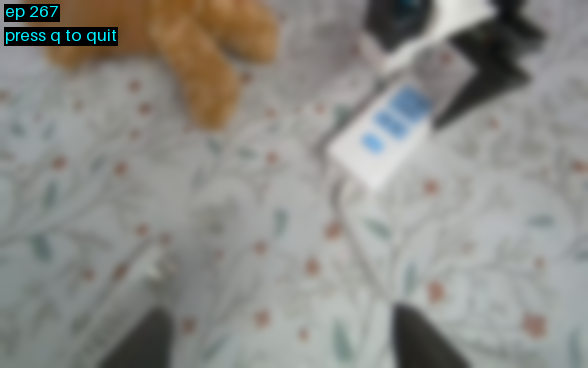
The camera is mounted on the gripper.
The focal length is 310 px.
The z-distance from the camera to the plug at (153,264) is 10.8 inches.
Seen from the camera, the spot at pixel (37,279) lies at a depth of 11.7 inches.
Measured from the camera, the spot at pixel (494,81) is 9.6 inches away.
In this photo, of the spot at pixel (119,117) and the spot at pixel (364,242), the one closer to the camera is the spot at pixel (364,242).
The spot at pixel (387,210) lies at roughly 11.7 inches from the camera.
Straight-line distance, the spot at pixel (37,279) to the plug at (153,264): 4.8 inches.
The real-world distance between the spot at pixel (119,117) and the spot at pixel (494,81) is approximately 15.2 inches.
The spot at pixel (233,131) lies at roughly 13.3 inches from the camera.
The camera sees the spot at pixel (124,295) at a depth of 11.2 inches.
